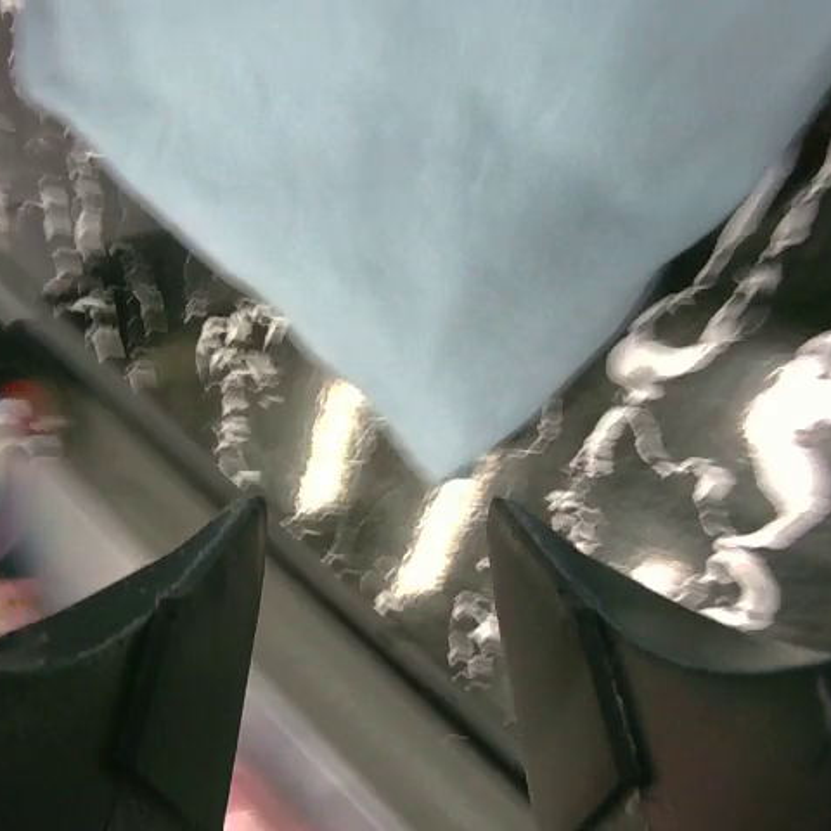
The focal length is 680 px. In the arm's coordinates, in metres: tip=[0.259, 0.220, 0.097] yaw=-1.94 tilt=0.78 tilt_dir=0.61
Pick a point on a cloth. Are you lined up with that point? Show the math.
Cloth: pixel (454, 186)
Spot straight below the gripper: (560, 383)
Gap right in the image ≈ -0.040 m
Gap up in the image ≈ 0.055 m
Image right, in the arm's axes = (cos(yaw), sin(yaw)) = (cos(-1.94), sin(-1.94)) = (-0.361, -0.933)
Image up, in the arm's axes = (-sin(yaw), cos(yaw)) = (0.933, -0.361)
Move = gap right × image right + gap up × image up = -0.040 × (-0.361, -0.933) + 0.055 × (0.933, -0.361) = (0.066, 0.017) m
Target = tip + move = (0.259, 0.220) + (0.066, 0.017) = (0.325, 0.237) m
Distance to move = √(0.066² + 0.017²) = 0.068 m
Lined up (within 0.02 m)? 0.068 ≥ 0.02, so no
